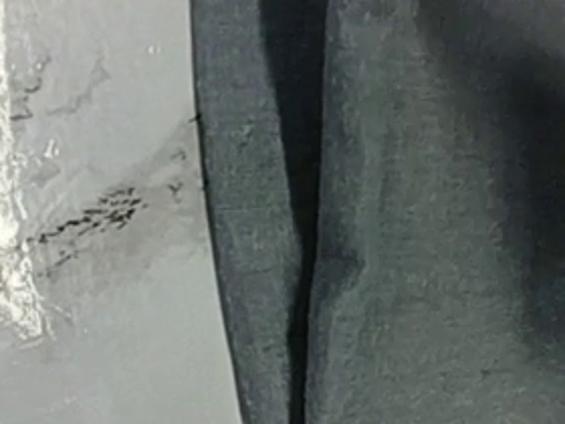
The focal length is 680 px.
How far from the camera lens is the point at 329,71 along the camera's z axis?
13.0 cm

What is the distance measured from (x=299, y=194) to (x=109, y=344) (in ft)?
0.157

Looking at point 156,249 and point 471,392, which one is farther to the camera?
point 471,392

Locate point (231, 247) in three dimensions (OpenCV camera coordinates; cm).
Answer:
(-1.0, 0.7, 13.2)

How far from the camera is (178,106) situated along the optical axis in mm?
132

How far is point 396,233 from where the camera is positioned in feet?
0.469

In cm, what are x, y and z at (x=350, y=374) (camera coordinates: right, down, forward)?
(1.4, 3.4, 14.1)

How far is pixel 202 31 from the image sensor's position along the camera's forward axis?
13.1cm

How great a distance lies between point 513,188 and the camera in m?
0.156

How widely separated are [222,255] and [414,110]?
1.95 inches

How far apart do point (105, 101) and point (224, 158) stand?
26 millimetres

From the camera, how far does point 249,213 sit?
0.133 m

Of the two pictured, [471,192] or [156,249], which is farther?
[471,192]

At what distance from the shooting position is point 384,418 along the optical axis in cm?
14.7

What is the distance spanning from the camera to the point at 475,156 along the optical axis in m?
0.150

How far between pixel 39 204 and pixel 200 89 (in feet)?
0.125

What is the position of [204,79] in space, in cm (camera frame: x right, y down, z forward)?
(-1.6, -2.6, 13.1)

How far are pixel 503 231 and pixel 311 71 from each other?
60mm

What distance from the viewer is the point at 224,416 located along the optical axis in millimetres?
139

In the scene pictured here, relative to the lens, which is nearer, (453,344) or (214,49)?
(214,49)

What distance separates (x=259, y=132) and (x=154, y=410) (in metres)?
0.059
